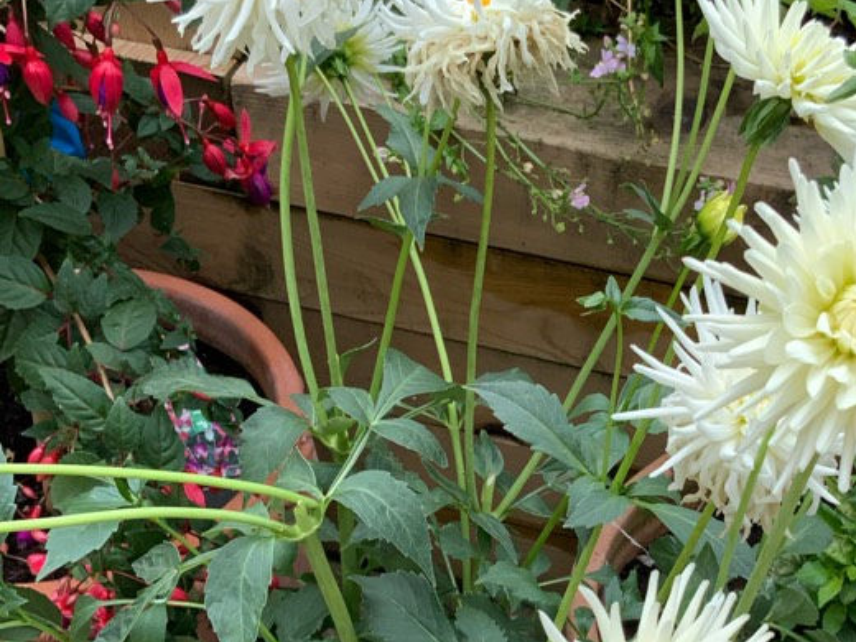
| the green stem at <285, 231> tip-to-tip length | 18.2 cm. |
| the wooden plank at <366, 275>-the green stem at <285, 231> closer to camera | The green stem. |
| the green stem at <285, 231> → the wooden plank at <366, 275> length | 52.1 cm. |
